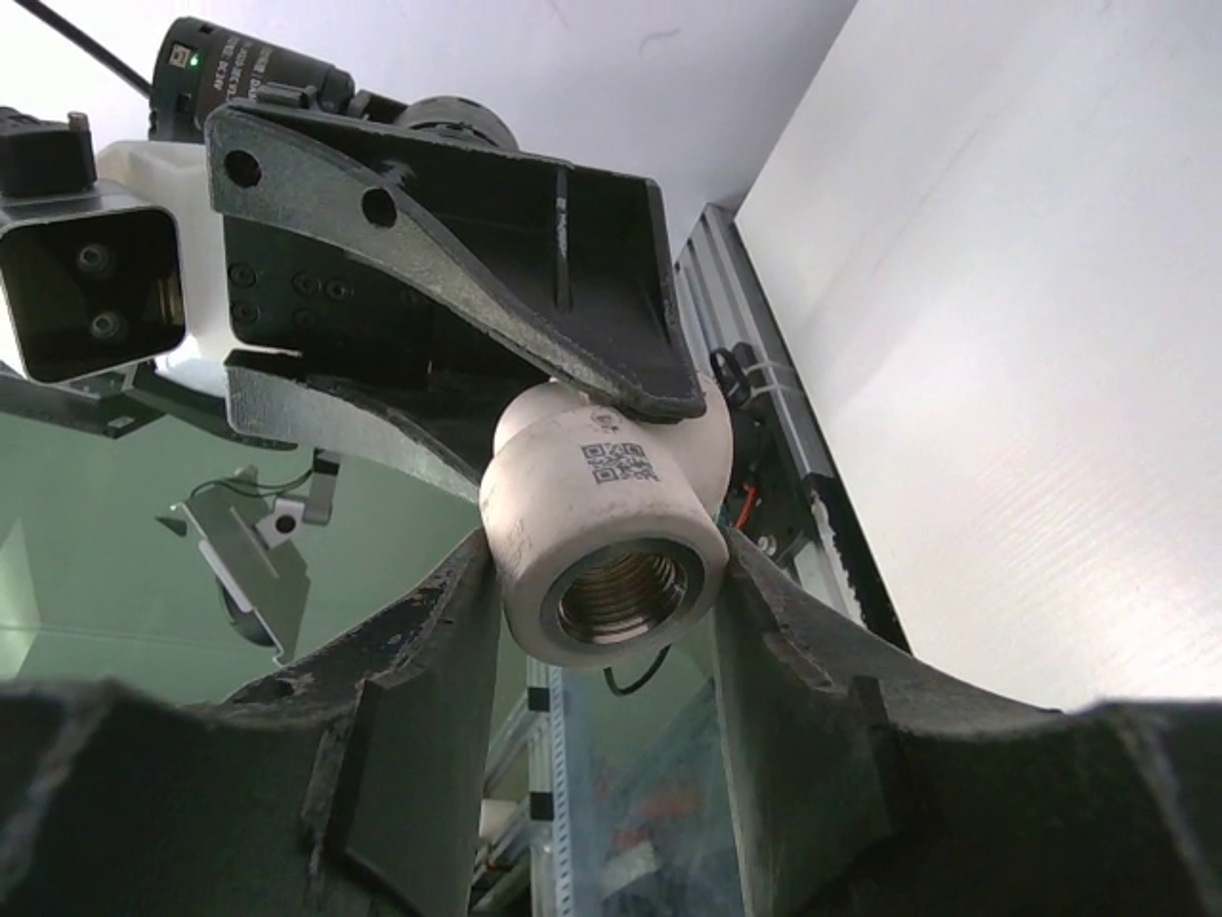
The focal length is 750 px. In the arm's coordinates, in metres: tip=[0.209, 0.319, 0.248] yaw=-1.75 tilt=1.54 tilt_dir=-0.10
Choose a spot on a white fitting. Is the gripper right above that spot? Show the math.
White fitting: at (608, 501)
Spot straight below the gripper: right of the picture
Gap right in the picture ≈ 0.035 m (measured in the arm's xy plane; from this camera angle, the point appears left of the landing spot)
Gap up in the picture ≈ -0.013 m
Picture right, in the arm's axes = (cos(yaw), sin(yaw)) = (cos(-1.75), sin(-1.75)) = (-0.178, -0.984)
Picture up, in the arm's axes = (-sin(yaw), cos(yaw)) = (0.984, -0.178)
Move = gap right × picture right + gap up × picture up = 0.035 × (-0.178, -0.984) + (-0.013) × (0.984, -0.178) = (-0.019, -0.032) m
Goal = tip + move = (0.209, 0.319) + (-0.019, -0.032) = (0.190, 0.287) m
Length of the move = √((-0.019)² + (-0.032)²) = 0.037 m
Lined up (within 0.02 m)? 0.037 ≥ 0.02, so no
